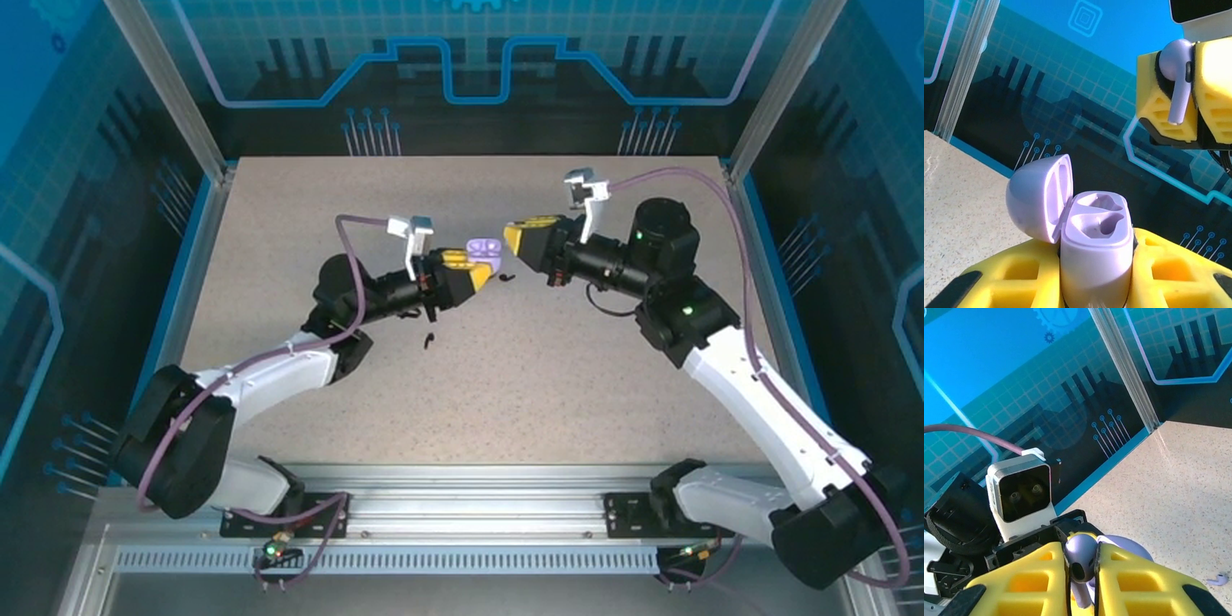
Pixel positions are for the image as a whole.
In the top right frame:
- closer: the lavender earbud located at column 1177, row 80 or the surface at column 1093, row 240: The surface at column 1093, row 240
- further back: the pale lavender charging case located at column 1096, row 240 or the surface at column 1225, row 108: The surface at column 1225, row 108
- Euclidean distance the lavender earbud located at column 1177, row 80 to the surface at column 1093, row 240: 6.7 cm
